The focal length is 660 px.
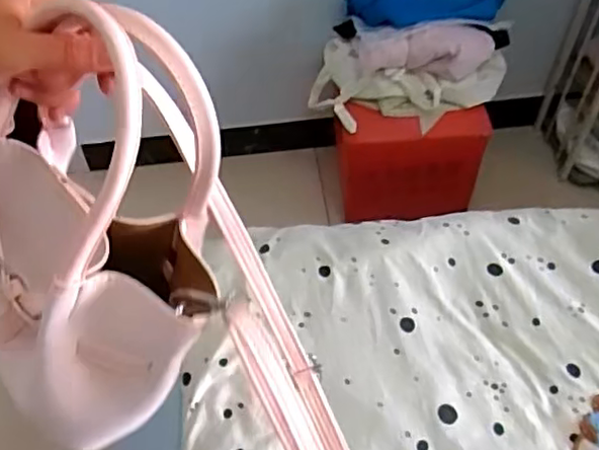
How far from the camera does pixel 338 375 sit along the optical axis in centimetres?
79.3

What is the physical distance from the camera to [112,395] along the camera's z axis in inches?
15.50

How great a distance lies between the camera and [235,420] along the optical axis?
76.4 centimetres

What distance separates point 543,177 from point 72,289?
1.58 m

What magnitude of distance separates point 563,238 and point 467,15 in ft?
1.90

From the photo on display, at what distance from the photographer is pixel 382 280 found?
2.779 feet

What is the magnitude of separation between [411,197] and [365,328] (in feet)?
2.27

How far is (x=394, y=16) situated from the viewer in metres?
1.27

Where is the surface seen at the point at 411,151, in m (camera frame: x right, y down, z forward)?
(0.226, -0.149, 1.366)

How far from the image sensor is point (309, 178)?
1.72 m

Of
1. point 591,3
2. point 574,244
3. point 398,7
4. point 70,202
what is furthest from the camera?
point 591,3

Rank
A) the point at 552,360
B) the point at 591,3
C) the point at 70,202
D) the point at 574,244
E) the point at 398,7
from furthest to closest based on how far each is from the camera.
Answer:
the point at 591,3 → the point at 398,7 → the point at 574,244 → the point at 552,360 → the point at 70,202

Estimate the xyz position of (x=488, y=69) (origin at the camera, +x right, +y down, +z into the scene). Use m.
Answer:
(0.375, -0.309, 1.354)

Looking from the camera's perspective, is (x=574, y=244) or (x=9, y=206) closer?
(x=9, y=206)

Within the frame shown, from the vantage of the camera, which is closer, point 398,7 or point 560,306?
point 560,306

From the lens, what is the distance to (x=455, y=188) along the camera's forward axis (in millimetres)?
1441

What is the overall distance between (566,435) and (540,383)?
0.208 feet

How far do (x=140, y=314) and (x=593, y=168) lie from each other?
145.0cm

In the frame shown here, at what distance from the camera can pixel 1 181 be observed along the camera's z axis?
38.5 centimetres

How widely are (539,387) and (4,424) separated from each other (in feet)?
3.49

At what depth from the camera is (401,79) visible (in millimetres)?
1317

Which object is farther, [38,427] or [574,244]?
[38,427]

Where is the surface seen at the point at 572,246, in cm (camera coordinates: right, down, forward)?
(35.9, 2.9, 89.4)
